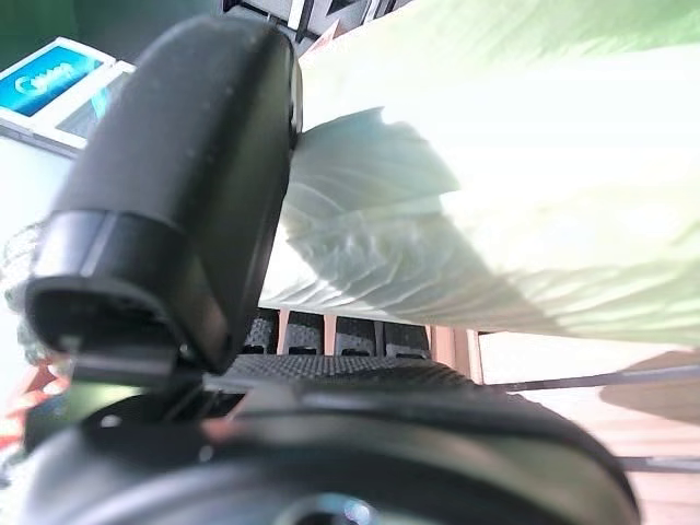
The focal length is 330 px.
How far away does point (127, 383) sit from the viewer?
0.049 metres

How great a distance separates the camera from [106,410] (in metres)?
0.049

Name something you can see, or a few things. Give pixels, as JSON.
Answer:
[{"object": "cabbage", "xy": [482, 197]}]

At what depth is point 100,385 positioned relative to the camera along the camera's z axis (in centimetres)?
4.9
